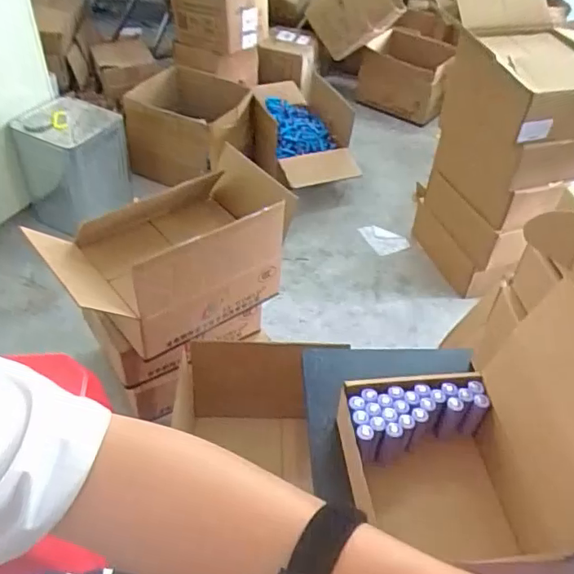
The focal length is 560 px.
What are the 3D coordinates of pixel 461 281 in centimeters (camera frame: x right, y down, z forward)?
(50.3, -1.5, 162.1)

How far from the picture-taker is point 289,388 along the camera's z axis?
1167 mm

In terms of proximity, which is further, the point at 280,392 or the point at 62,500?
the point at 280,392

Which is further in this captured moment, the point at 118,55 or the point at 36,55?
the point at 118,55

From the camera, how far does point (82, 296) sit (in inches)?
37.13

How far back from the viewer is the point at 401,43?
2.374 metres

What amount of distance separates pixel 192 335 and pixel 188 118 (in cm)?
81.6

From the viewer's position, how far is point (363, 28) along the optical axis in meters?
2.065

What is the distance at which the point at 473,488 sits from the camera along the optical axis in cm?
47.7

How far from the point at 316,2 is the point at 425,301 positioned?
3.997 ft

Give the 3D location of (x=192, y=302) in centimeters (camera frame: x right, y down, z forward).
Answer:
(-18.0, 2.9, 106.4)

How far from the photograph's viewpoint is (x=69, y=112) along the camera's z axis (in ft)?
5.023

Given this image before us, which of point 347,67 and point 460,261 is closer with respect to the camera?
point 460,261

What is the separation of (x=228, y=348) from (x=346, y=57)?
4.930 ft

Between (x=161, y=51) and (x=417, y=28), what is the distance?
3.391ft

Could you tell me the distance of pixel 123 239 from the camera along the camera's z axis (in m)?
1.170

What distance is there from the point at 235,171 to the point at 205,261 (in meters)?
0.268

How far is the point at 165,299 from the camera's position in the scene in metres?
1.026

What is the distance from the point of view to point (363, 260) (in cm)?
170.7

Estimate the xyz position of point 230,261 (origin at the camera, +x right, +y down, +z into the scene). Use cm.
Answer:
(-10.7, -4.9, 106.6)

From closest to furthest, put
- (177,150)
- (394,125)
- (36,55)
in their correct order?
(36,55)
(177,150)
(394,125)

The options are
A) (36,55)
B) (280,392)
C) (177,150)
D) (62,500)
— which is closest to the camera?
(62,500)

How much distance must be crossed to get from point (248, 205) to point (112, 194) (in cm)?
65.7
